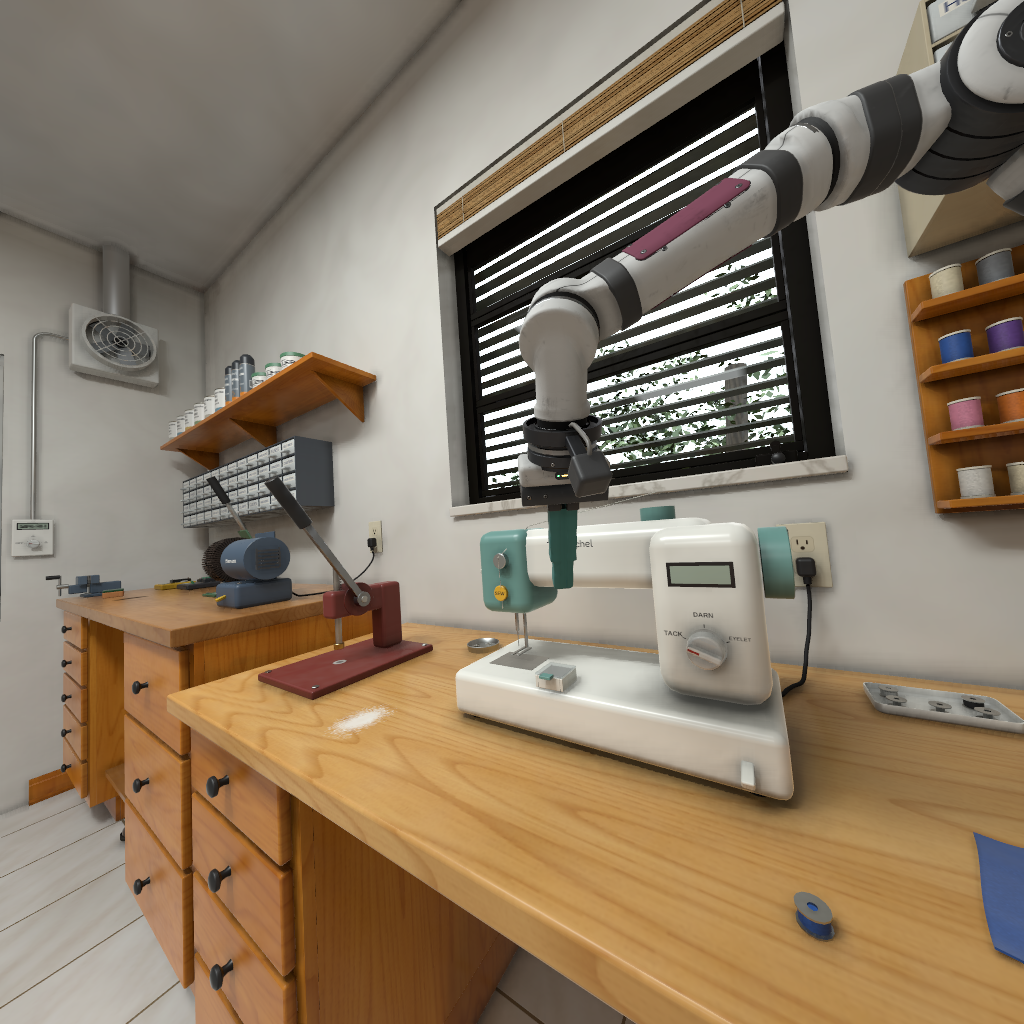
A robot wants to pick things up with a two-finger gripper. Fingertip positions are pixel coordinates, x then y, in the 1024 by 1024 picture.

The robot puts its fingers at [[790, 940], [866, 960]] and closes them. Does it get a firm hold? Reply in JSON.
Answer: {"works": false, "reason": "slips"}

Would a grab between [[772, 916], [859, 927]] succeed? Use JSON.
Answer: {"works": true}

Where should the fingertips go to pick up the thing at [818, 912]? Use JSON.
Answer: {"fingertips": [[776, 905], [857, 939]]}

